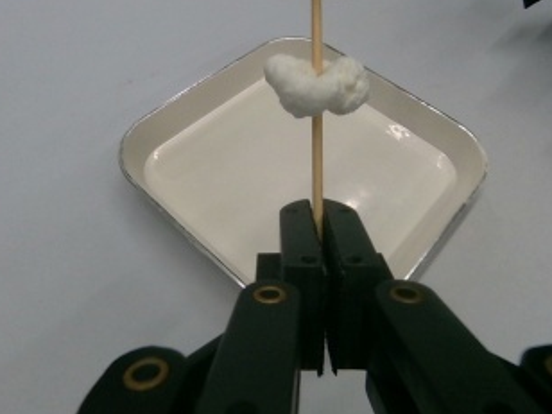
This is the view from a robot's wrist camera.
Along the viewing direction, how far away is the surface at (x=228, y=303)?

That's 17.1 cm.

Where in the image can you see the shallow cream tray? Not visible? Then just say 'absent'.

(x=163, y=129)

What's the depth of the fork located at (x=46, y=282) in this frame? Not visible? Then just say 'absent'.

absent

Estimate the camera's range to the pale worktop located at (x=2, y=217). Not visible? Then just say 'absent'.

Close to 18.5 cm.

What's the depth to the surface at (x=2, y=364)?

Around 15.0 cm.

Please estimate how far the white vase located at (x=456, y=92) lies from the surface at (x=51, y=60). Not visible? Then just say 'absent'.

absent

